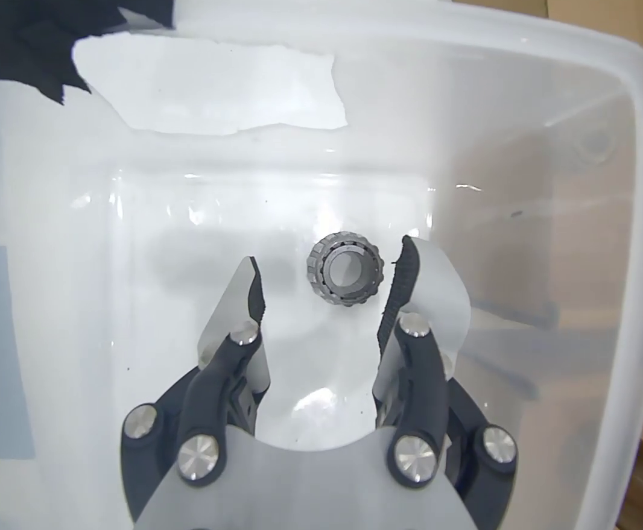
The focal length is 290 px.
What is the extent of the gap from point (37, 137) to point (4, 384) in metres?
0.138

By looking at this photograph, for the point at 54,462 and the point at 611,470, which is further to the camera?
the point at 54,462

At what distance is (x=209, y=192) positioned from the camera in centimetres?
14.9

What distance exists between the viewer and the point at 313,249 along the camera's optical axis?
0.141 meters

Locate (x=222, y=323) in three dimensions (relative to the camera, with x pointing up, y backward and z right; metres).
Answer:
(-0.019, -0.094, -0.033)

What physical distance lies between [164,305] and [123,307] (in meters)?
0.022

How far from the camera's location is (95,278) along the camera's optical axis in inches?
5.82

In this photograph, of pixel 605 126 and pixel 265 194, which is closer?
pixel 605 126

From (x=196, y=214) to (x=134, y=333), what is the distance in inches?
2.83

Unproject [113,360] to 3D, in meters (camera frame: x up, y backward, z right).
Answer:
(-0.052, -0.152, -0.113)

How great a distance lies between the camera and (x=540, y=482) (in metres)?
0.086

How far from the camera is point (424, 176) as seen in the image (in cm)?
15.1

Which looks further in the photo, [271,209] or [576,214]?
[271,209]

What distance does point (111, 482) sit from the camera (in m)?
0.157

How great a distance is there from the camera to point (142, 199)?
5.79 inches

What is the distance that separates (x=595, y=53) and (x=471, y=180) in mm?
66

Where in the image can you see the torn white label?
(208, 90)

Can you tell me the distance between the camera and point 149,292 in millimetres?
151
